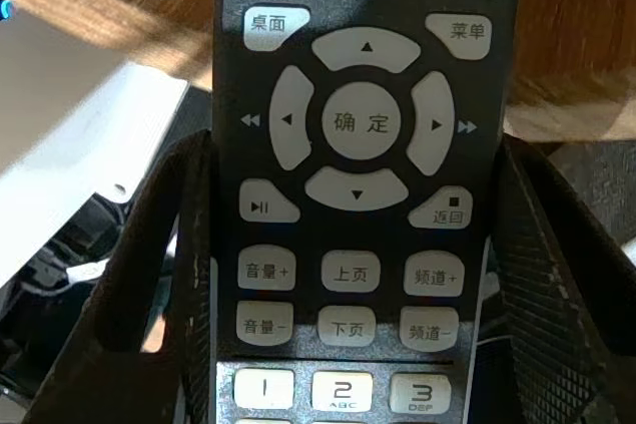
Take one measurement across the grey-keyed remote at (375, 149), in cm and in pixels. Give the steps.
Real size ≈ 4.5 cm
Endpoints: (212, 142), (494, 155)
Size in pixels = sqrt((494 - 212)^2 + (155 - 142)^2) = 282 px
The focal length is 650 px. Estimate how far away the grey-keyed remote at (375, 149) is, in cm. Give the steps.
Depth = focal length * real size / size in pixels = 650 * 4.5 / 282 = 10.4 cm
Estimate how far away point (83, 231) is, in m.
0.421
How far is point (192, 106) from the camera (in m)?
0.340
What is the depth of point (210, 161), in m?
0.105
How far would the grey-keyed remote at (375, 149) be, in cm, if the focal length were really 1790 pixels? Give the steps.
Depth = focal length * real size / size in pixels = 1790 * 4.5 / 282 = 28.6 cm
